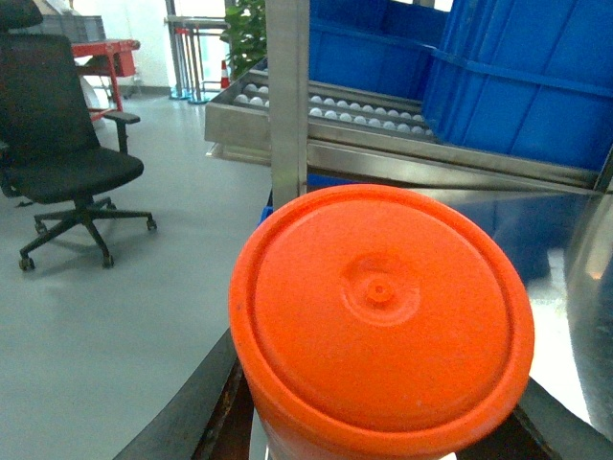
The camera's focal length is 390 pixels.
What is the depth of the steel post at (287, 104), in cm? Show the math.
True size ≈ 6.4 cm
Endpoints: (269, 104), (307, 104)
Apparent size = 307 − 269 = 38 px
Depth = focal length × true size / apparent size = 390 × 6.4 / 38 = 65.7 cm
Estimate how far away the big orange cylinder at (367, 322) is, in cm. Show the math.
True size ≈ 5.1 cm
Endpoints: (229, 322), (533, 322)
Apparent size = 533 − 229 = 304 px
Depth = focal length × true size / apparent size = 390 × 5.1 / 304 = 6.5 cm
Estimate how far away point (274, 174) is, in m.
0.693
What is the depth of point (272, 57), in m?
0.572
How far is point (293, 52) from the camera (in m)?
0.592
